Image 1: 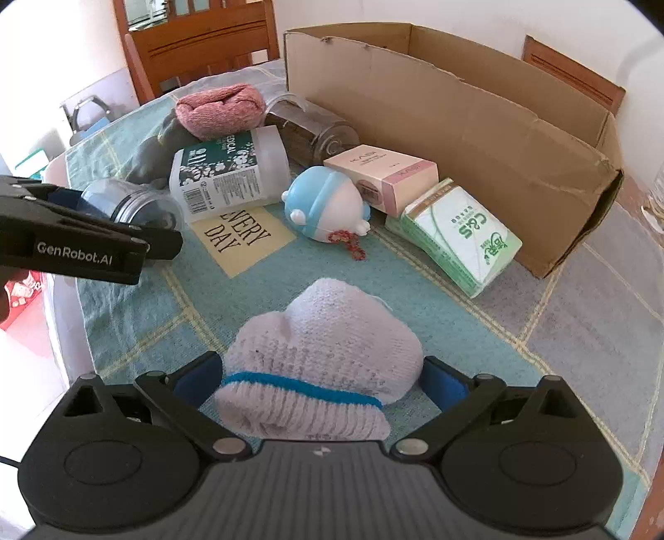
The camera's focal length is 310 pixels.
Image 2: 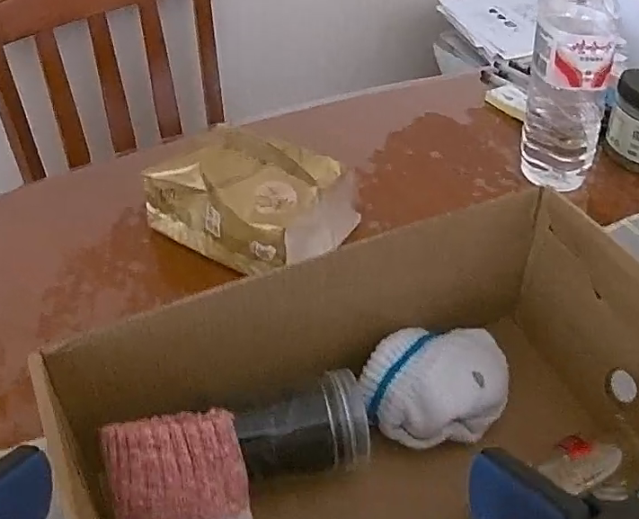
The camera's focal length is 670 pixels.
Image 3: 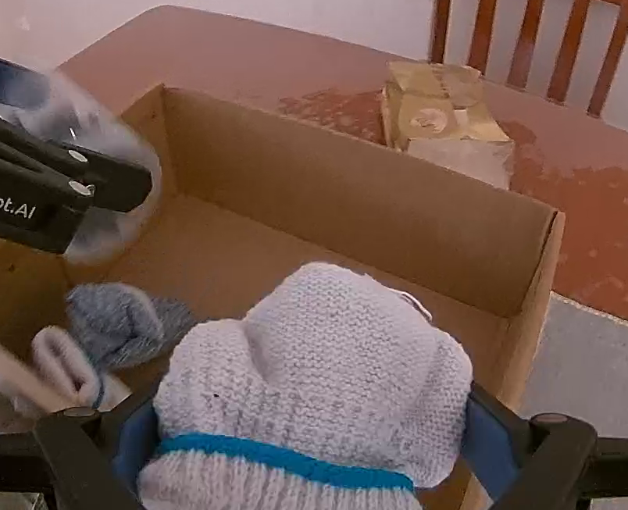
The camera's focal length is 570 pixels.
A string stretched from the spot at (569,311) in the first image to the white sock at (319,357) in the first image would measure 0.186 metres.
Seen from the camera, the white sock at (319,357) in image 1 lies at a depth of 0.114 metres.
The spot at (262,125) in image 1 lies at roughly 0.221 metres from the camera.
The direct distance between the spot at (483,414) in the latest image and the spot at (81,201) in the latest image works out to 0.113 metres.
